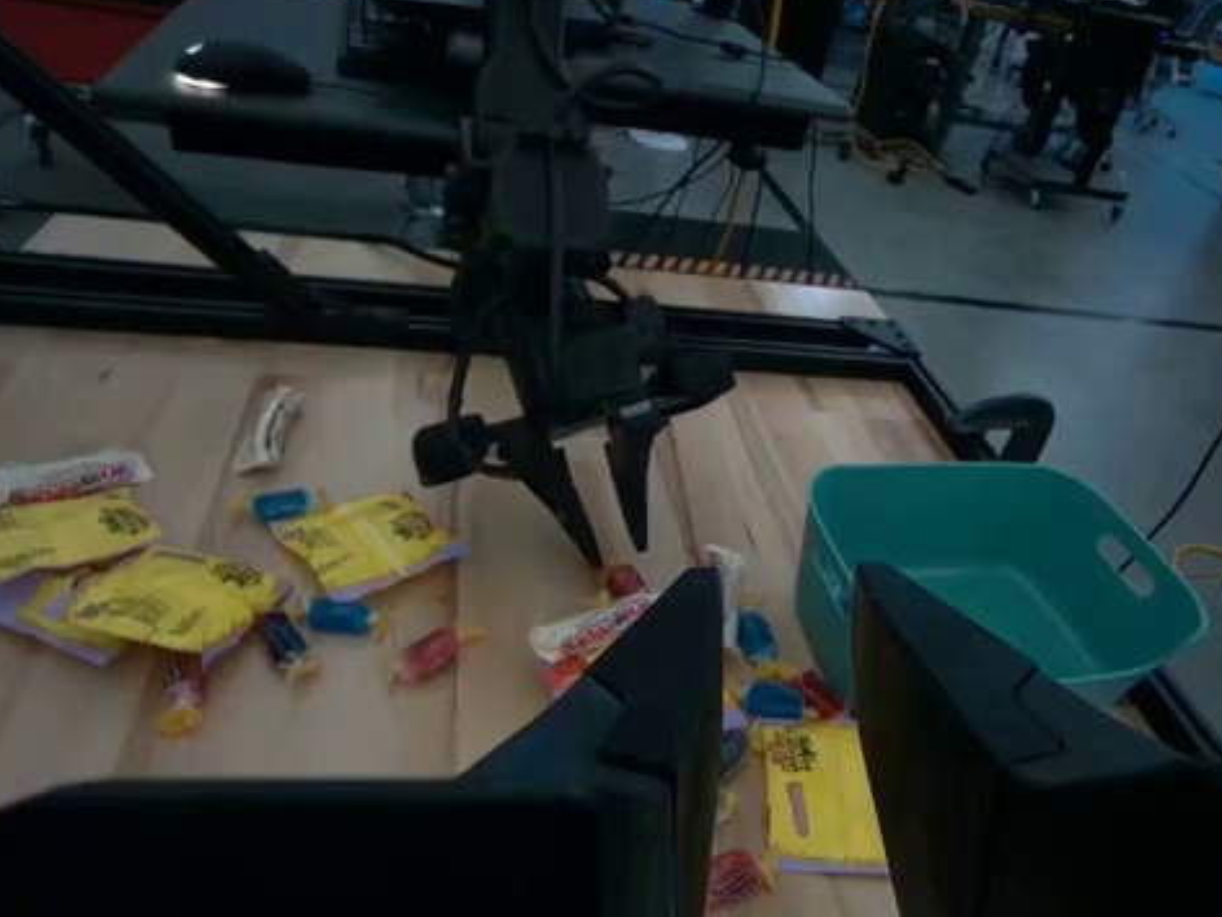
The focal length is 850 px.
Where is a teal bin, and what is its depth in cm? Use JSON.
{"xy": [1003, 532], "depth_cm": 55.4}
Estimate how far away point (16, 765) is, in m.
0.339
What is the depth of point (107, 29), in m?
2.036
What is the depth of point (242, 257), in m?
0.583
